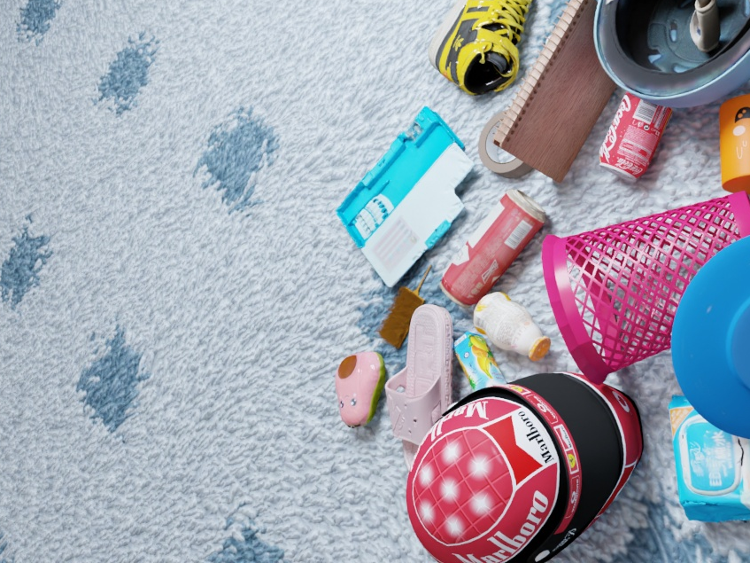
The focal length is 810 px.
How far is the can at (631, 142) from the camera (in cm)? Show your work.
Opposite edges: (648, 103), (617, 175)
Actual size across the view ≈ 9.9 cm
Size in the image = √((648 − 617)² + (175 − 103)²) = 78 px
Depth = focal length × actual size ÷ size in the image = 810 × 9.9 ÷ 78 = 102.8 cm
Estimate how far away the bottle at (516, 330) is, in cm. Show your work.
Opposite edges: (480, 298), (541, 359)
Actual size across the view ≈ 11.2 cm
Size in the image = √((541 − 480)² + (359 − 298)²) = 86 px
Depth = focal length × actual size ÷ size in the image = 810 × 11.2 ÷ 86 = 105.5 cm
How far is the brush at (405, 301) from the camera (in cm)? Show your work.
Opposite edges: (432, 265), (391, 345)
Actual size across the view ≈ 13.2 cm
Size in the image = √((432 − 391)² + (345 − 265)²) = 90 px
Depth = focal length × actual size ÷ size in the image = 810 × 13.2 ÷ 90 = 118.8 cm
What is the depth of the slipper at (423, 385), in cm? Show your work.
Opposite edges: (415, 309), (411, 465)
Actual size across the view ≈ 21.2 cm
Size in the image = √((415 − 411)² + (465 − 309)²) = 156 px
Depth = focal length × actual size ÷ size in the image = 810 × 21.2 ÷ 156 = 110.1 cm
